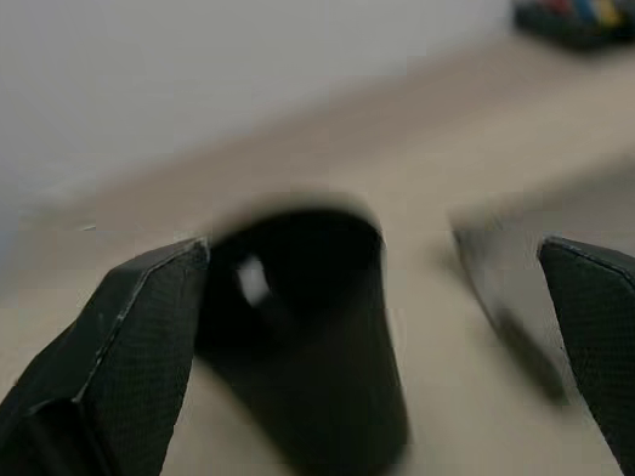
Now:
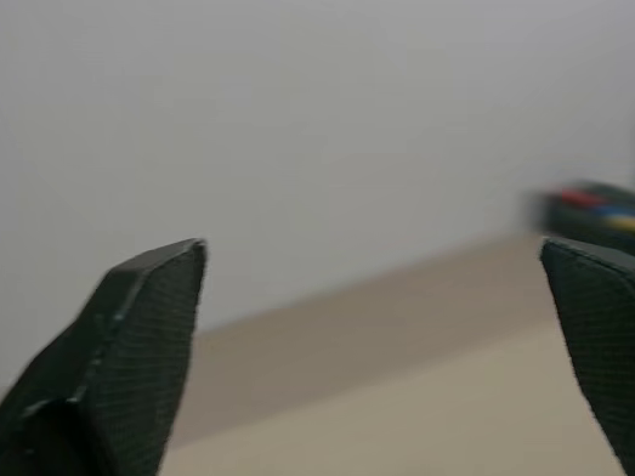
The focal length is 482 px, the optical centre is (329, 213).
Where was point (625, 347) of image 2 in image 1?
on the gripper
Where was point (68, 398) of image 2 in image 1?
on the gripper
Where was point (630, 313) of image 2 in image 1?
on the gripper
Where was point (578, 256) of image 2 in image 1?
on the gripper
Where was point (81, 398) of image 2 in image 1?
on the gripper
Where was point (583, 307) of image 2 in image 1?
on the gripper
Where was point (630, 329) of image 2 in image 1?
on the gripper
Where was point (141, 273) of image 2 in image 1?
on the gripper
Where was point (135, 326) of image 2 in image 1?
on the gripper
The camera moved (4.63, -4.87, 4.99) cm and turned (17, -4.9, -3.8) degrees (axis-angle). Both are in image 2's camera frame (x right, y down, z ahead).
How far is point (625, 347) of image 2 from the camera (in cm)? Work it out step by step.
In image 1: it moves with the camera, so can't triangulate
Depth by eye ≈ 7.3 cm
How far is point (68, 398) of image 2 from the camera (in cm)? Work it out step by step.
In image 1: it moves with the camera, so can't triangulate
Depth by eye ≈ 5.6 cm
